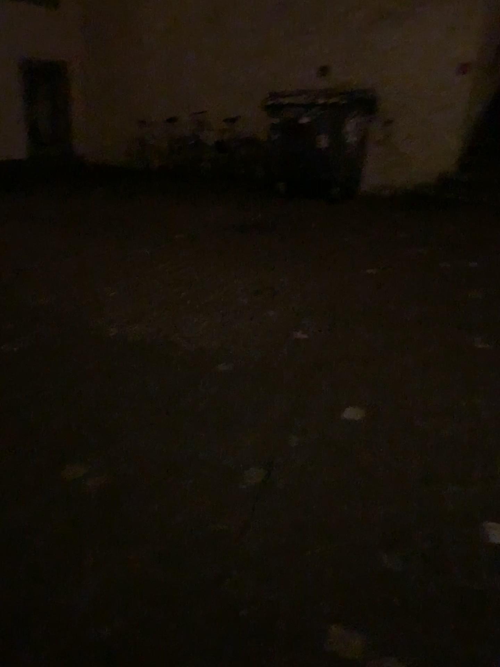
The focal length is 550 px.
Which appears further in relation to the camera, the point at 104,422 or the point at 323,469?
the point at 104,422

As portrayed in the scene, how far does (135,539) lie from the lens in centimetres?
178

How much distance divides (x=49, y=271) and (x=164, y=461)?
2.91m

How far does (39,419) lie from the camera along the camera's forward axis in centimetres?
243

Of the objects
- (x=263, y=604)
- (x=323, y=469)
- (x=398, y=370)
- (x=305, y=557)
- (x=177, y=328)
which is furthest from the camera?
(x=177, y=328)

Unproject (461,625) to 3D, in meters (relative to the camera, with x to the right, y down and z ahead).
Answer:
(0.59, 0.83, 1.53)

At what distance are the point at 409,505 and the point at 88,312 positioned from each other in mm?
2516

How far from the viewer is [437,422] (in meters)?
2.53

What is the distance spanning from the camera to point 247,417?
2.51 m

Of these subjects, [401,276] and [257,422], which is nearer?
[257,422]

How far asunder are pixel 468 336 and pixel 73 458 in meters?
2.59

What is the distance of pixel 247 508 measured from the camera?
1933mm

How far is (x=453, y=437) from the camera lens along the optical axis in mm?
2398

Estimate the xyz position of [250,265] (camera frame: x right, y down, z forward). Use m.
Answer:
(0.01, -0.54, 4.91)

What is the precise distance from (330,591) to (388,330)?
224 centimetres

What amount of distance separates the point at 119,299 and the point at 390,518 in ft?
8.80

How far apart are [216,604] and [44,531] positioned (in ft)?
2.07

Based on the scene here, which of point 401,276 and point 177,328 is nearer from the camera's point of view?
point 177,328

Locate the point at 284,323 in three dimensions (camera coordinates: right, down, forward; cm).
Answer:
(23, -2, 369)

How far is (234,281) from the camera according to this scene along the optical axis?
4.51 meters

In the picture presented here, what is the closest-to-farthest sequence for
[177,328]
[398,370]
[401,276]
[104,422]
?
[104,422] < [398,370] < [177,328] < [401,276]

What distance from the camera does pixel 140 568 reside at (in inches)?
66.1

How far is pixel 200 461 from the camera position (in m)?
2.18
